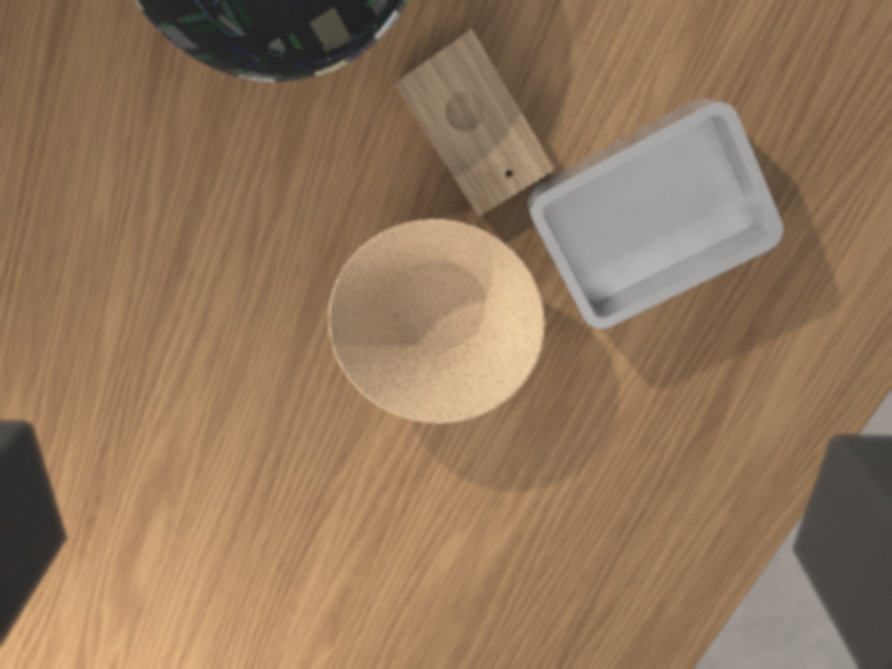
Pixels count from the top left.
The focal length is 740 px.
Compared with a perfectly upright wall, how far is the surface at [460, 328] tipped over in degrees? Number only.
90
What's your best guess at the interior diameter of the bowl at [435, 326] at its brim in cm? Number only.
12.5
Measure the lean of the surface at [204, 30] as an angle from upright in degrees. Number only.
19
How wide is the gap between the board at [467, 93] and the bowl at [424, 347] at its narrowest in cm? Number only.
1.8
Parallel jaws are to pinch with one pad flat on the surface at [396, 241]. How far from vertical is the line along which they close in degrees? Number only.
51
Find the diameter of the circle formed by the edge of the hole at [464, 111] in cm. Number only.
2.2
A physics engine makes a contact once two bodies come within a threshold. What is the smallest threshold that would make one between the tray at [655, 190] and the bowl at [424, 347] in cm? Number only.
1.7
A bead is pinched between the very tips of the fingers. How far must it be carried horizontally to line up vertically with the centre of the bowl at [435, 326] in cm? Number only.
9.4
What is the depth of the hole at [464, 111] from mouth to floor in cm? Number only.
0.4
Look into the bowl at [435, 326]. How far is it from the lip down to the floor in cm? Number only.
3.9
